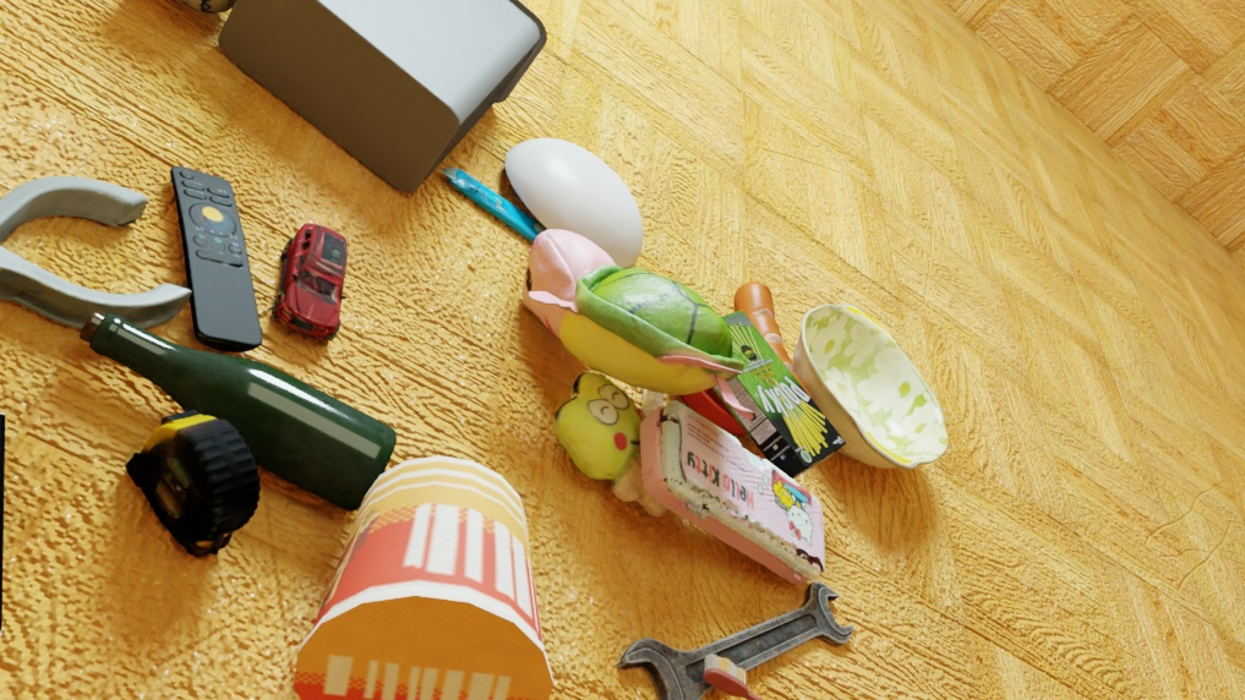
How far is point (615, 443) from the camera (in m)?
0.804
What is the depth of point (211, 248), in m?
0.696
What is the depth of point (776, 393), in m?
0.931
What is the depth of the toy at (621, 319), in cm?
83.5
